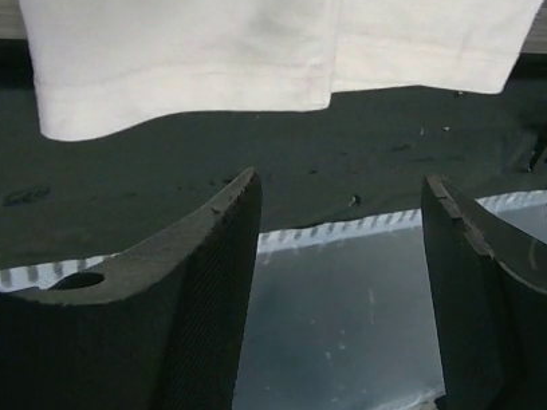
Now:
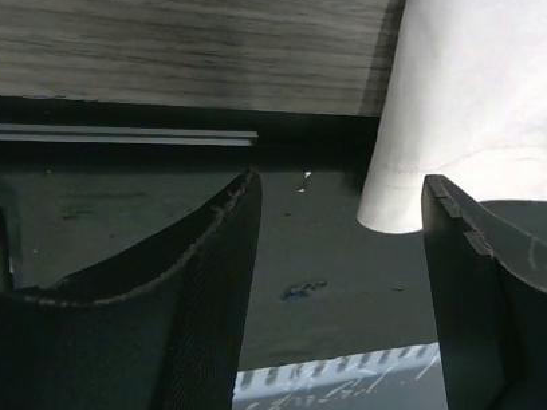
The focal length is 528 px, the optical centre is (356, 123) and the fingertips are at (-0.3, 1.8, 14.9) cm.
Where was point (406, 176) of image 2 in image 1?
[67, 89]
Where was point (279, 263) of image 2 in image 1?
out of view
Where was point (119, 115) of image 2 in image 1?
out of view
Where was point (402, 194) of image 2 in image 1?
[66, 106]
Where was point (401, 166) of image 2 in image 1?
[58, 82]
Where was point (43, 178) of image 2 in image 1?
out of view
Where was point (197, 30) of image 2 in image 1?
out of view
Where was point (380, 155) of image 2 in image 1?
[37, 72]
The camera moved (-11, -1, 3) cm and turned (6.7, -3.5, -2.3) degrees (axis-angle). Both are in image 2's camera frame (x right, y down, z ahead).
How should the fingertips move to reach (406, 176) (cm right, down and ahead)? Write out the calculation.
Same point in image 1: (67, 89)
Lens distortion: small
Corrected for the turn = (67, 89) rotated by (-6.7, 3.5, 2.3) degrees = (108, 140)
Disparity in x = 108 − 406 = -298 px
Pixels from centre = 108 − 356 = -248 px
Depth = (focal length × move right − pixels from centre × move ahead) ÷ disparity = (528 × (-11) − (-248) × 3) ÷ (-298) = (-5808 − (-744)) ÷ (-298) = -5064 ÷ (-298) = 17.0 cm
Right of the camera = (x − centre x) × depth ÷ focal length = (406 − 356) × 17.0 ÷ 528 = 1.6 cm
Down from the camera = (y − centre y) × depth ÷ focal length = (176 − 123) × 17.0 ÷ 528 = 1.7 cm
Offset = (right, down, depth) − fingertips = (1.6, 1.7, 17.0) − (-0.3, 1.8, 14.9) = (1.9, -0.1, 2.1) cm
Between the fingers? maybe
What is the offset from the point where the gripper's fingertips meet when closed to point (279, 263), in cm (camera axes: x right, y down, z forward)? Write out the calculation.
Same point in image 1: out of view, so can't triangulate
Estimated depth ≈ 18.8 cm
Right of the camera = (x − centre x) × depth ÷ focal length = (279 − 356) × 18.8 ÷ 528 = -2.7 cm
Down from the camera = (y − centre y) × depth ÷ focal length = (263 − 123) × 18.8 ÷ 528 = 5.0 cm
Offset = (right, down, depth) − fingertips = (-2.7, 5.0, 18.8) − (-0.3, 1.8, 14.9) = (-2.4, 3.2, 3.9) cm
Between the fingers? no
